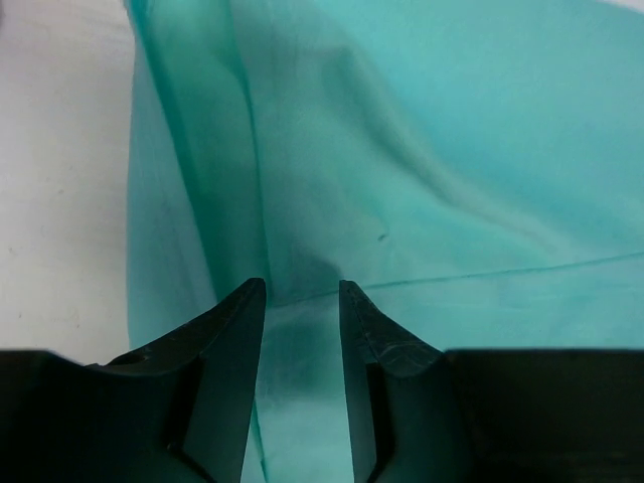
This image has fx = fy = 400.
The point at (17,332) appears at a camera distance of 15.4 cm.
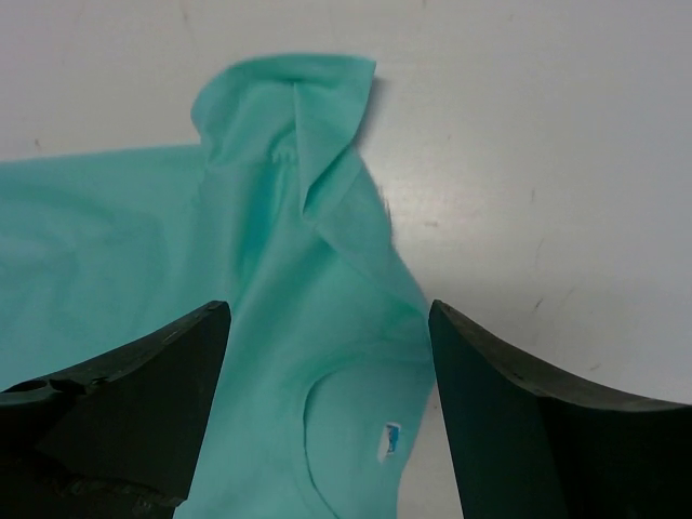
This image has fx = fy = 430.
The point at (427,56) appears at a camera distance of 31.4 cm.
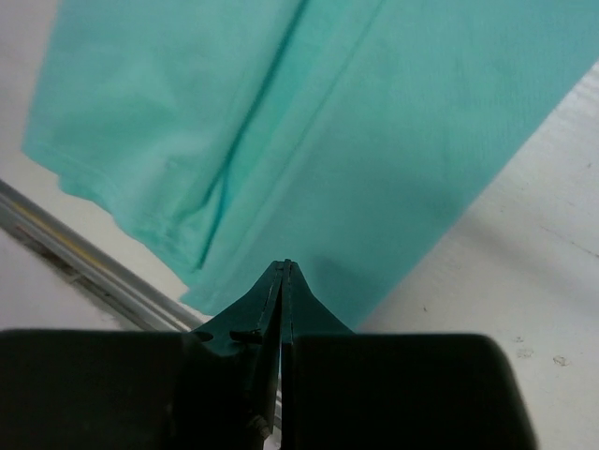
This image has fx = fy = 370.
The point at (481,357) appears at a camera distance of 3.3 cm.
